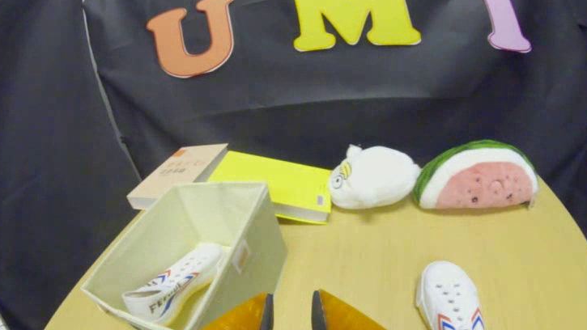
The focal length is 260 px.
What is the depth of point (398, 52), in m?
0.56
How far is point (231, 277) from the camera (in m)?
0.26
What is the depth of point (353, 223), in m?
0.52
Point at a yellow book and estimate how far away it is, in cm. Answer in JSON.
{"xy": [279, 183], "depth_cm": 56.2}
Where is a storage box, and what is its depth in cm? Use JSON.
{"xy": [247, 246], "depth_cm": 30.7}
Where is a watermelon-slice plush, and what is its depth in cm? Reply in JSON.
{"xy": [478, 174], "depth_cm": 41.0}
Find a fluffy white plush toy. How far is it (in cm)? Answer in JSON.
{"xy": [372, 175], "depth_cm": 49.2}
